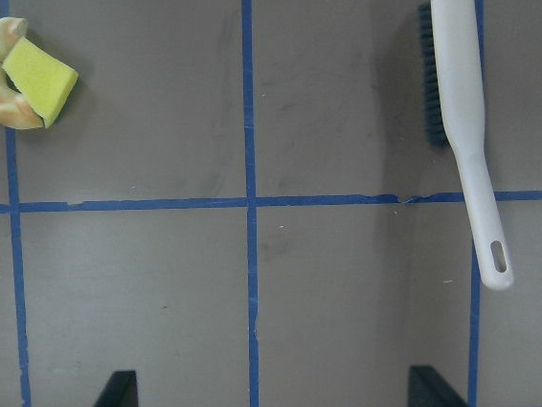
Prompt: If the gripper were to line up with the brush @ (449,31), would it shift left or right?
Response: right

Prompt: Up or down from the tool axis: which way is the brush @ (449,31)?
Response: up

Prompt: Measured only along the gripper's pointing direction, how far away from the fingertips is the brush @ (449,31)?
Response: 25.9 cm

